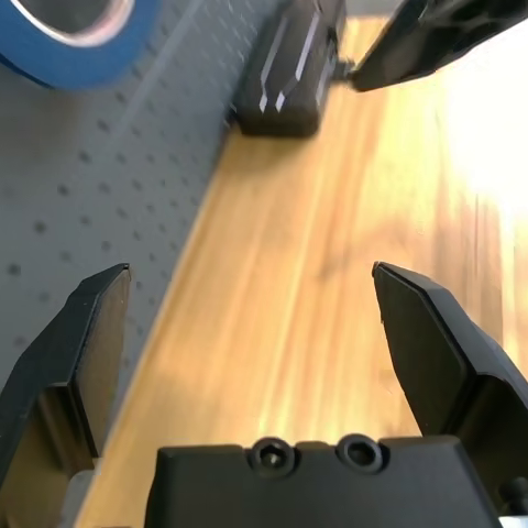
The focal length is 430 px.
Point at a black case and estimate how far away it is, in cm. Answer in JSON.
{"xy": [282, 92], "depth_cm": 40.8}
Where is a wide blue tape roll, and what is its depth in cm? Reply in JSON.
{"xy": [89, 57], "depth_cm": 18.5}
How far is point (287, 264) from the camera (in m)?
0.344
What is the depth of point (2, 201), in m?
0.185
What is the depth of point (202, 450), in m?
0.062
